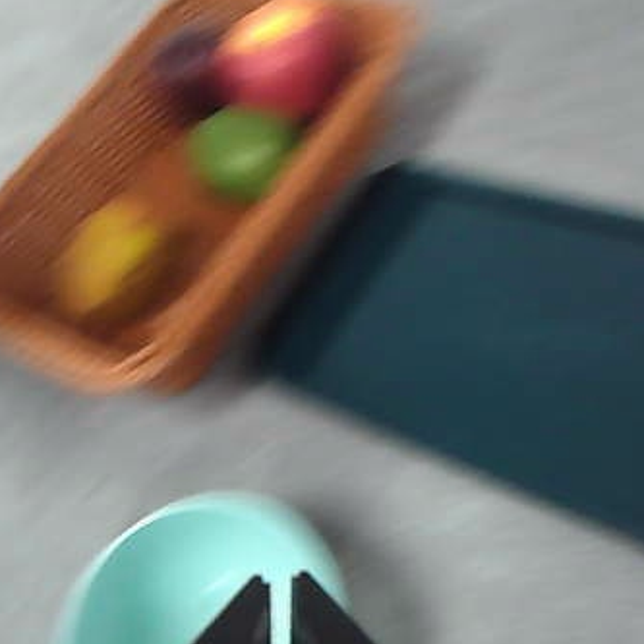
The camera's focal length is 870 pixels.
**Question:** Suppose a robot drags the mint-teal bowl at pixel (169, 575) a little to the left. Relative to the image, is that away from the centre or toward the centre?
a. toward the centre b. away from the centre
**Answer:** b

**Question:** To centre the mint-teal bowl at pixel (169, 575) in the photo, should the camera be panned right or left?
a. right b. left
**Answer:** b

